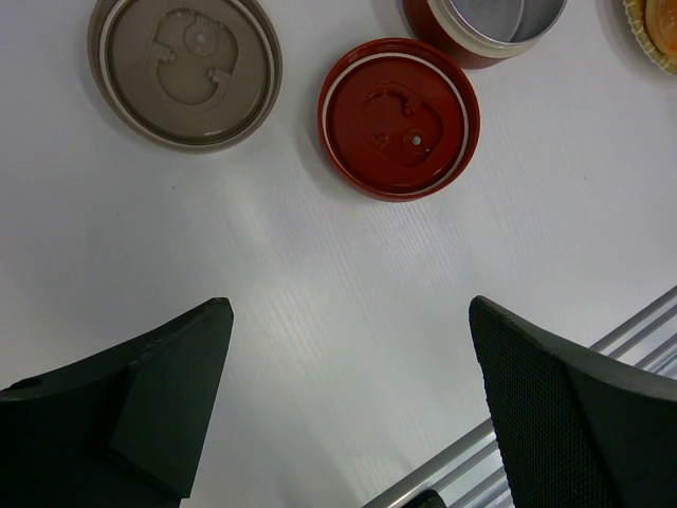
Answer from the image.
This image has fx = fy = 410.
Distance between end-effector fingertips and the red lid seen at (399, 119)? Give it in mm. roughly 200 mm
